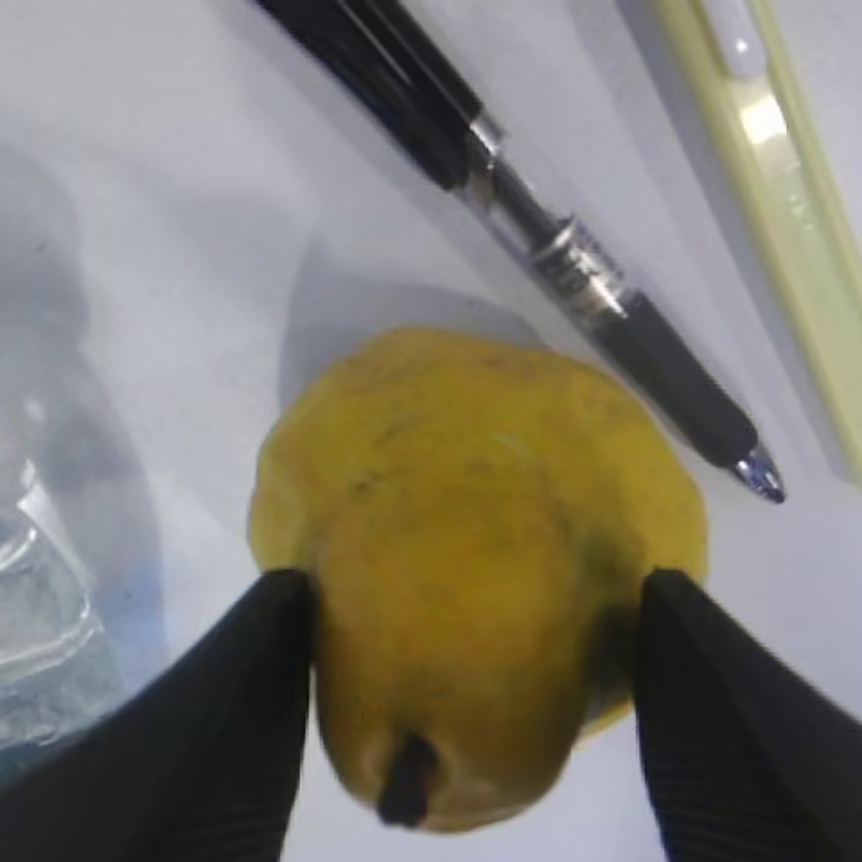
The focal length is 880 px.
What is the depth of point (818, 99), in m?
0.148
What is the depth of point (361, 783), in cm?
10.1
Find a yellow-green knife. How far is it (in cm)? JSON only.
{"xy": [798, 252], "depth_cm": 15.2}
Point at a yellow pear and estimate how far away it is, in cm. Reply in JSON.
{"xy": [474, 521], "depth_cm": 11.0}
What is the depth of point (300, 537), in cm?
12.0
